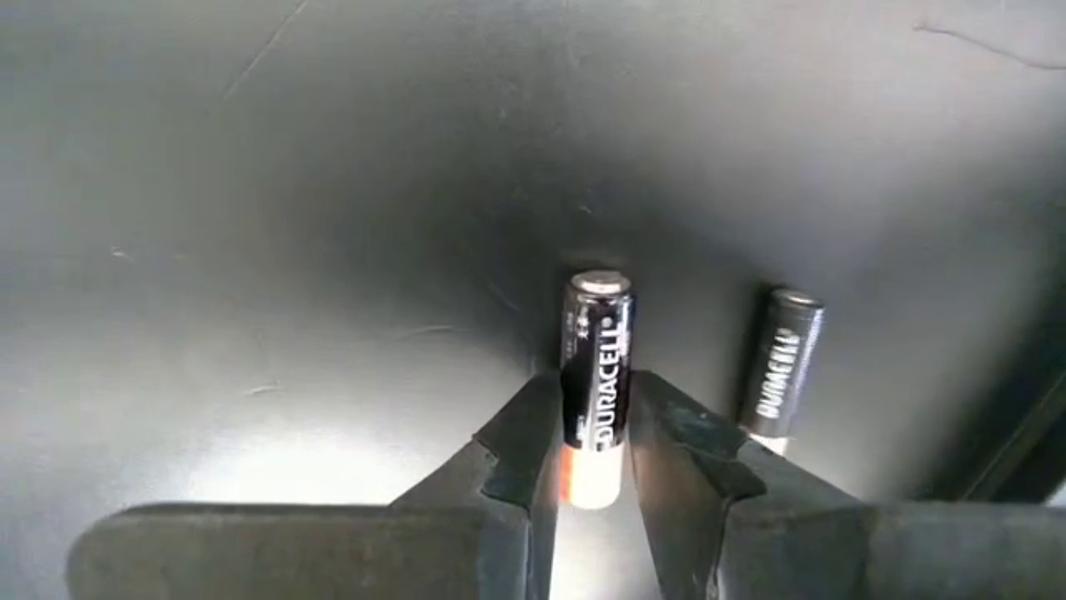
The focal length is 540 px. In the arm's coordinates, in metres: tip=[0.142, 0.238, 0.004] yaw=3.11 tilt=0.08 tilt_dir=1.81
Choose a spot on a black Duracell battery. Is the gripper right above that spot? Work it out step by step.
Black Duracell battery: pixel (595, 382)
Where the gripper would land: (591, 394)
Offset right in the picture ≈ 0.000 m
Offset up in the picture ≈ 0.008 m
Picture right, in the arm's axes = (cos(yaw), sin(yaw)) = (cos(3.11), sin(3.11)) = (-1.000, 0.032)
Picture up, in the arm's axes = (-sin(yaw), cos(yaw)) = (-0.032, -1.000)
Move = offset right × picture right + offset up × picture up = 0.000 × (-1.000, 0.032) + 0.008 × (-0.032, -1.000) = (0.000, -0.008) m
Goal = tip + move = (0.142, 0.238) + (0.000, -0.008) = (0.142, 0.230) m
Distance to move = √(0.000² + (-0.008)²) = 0.008 m
Lined up (within 0.02 m)? 0.008 < 0.02, so yes
